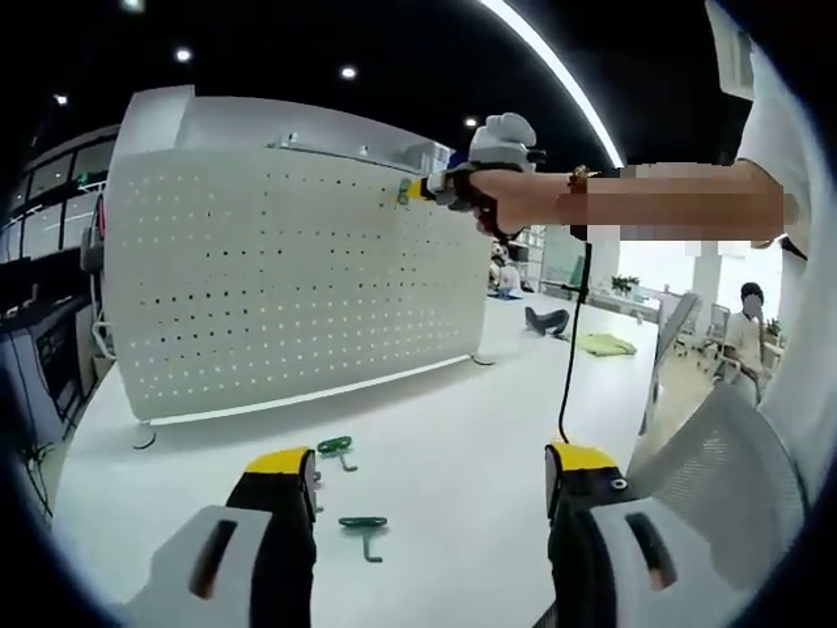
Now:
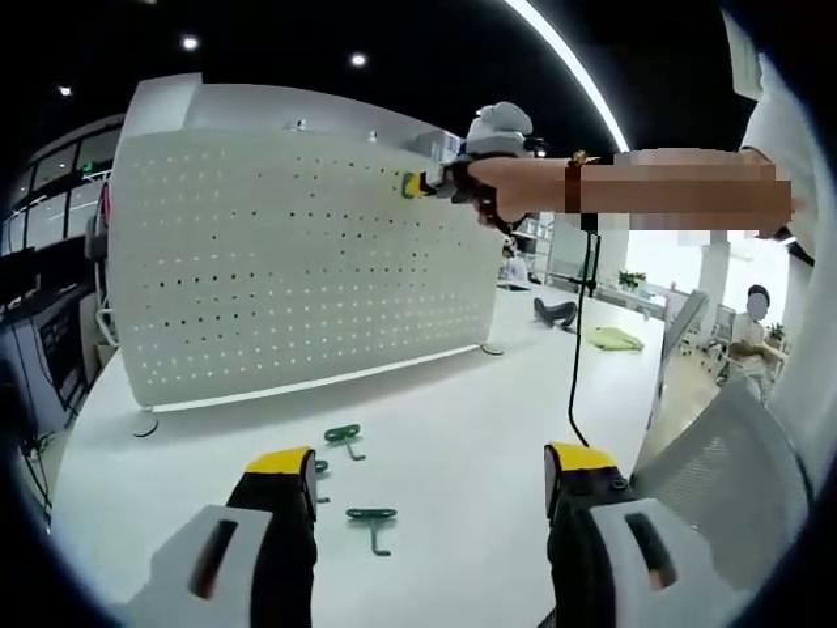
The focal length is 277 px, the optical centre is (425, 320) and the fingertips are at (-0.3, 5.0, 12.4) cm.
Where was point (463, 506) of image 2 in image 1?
[455, 514]
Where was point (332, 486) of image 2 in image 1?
[325, 496]
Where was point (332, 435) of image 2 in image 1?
[325, 446]
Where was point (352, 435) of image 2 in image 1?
[344, 446]
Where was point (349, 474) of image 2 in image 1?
[342, 484]
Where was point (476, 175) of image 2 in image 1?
[478, 185]
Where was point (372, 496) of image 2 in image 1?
[364, 505]
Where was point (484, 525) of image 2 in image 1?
[476, 532]
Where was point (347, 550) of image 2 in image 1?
[340, 557]
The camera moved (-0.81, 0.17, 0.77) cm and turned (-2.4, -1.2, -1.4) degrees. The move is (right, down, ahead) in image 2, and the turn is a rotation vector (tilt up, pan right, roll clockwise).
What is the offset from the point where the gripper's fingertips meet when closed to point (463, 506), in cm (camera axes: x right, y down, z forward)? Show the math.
In image 1: (455, 514)
Lens distortion: too large to triangulate
Estimated depth ≈ 22.4 cm
Right of the camera ≈ 3.7 cm
Down from the camera ≈ 18.1 cm
From the fingertips = (right, down, depth) - fingertips = (3.7, 18.1, 22.4) - (-0.3, 5.0, 12.4) = (4.0, 13.1, 10.0) cm
If I closed now, would that point be between the fingertips? no
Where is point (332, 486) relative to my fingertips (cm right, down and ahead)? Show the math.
In image 1: (325, 496)
Lens distortion: too large to triangulate
Estimated depth ≈ 23.1 cm
Right of the camera ≈ -9.3 cm
Down from the camera ≈ 16.6 cm
From the fingertips = (right, down, depth) - fingertips = (-9.3, 16.6, 23.1) - (-0.3, 5.0, 12.4) = (-9.0, 11.6, 10.7) cm
If I closed now, would that point be between the fingertips? no
